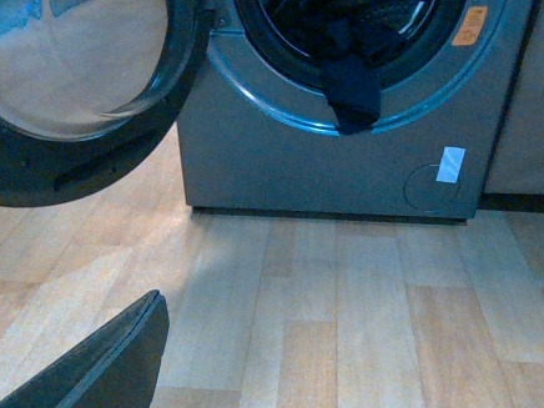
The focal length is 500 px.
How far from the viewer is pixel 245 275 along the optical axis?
3.087 ft

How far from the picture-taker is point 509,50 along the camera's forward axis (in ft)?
2.782

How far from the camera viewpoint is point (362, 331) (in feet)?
2.685

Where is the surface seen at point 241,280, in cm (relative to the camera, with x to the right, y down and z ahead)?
(-5.5, 14.1, 92.7)

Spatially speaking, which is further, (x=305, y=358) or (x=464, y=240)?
(x=464, y=240)

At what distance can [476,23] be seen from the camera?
832mm

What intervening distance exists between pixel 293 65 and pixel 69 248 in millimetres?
565

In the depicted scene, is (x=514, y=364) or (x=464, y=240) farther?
(x=464, y=240)

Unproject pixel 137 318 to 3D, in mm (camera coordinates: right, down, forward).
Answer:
(-24, 21, 91)

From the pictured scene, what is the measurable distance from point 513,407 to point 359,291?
0.318 metres

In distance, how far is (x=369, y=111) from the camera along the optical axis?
941 mm

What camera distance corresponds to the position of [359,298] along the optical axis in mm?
884

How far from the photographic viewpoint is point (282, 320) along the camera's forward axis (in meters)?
0.842

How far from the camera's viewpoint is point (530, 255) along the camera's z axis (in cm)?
98.5

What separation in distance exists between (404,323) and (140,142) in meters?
0.524

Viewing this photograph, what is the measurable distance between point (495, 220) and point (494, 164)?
0.163 meters

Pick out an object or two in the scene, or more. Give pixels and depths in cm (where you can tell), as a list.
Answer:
- clothes [351, 86]: 92.6 cm
- washing machine [296, 161]
